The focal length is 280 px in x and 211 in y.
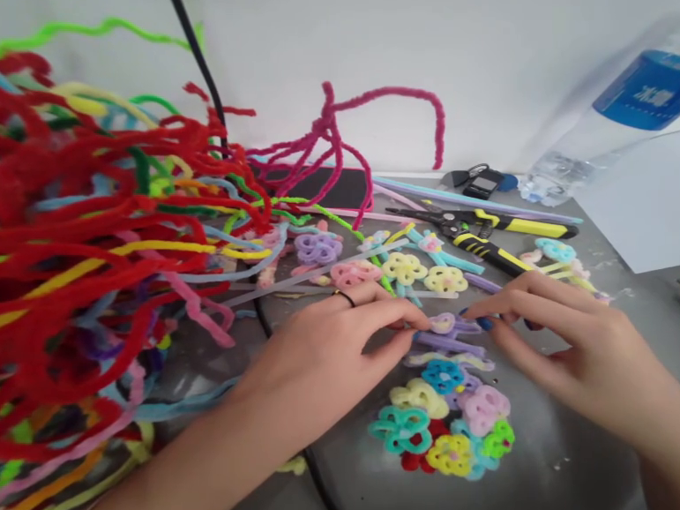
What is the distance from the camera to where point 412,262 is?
242mm

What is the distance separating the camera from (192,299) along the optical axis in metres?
0.163

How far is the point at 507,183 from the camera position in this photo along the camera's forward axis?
1.073ft

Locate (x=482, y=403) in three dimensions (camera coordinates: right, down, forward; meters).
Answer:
(0.097, 0.133, 0.169)

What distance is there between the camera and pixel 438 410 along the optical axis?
0.166m

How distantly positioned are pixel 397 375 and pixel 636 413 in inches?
5.21

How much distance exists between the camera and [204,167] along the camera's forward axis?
0.144 meters

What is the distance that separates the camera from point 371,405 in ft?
0.611

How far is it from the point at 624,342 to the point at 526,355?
47mm

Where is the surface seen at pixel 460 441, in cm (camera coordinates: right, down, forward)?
(7.7, 15.8, 15.8)

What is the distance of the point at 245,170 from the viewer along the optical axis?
184mm

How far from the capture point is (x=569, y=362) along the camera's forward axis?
0.135m

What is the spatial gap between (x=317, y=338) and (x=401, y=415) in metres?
0.099

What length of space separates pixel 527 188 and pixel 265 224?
12.33 inches

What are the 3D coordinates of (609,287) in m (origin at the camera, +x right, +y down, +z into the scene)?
(0.267, 0.043, 0.245)

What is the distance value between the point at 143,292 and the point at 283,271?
10.4 centimetres

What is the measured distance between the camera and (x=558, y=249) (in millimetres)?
246
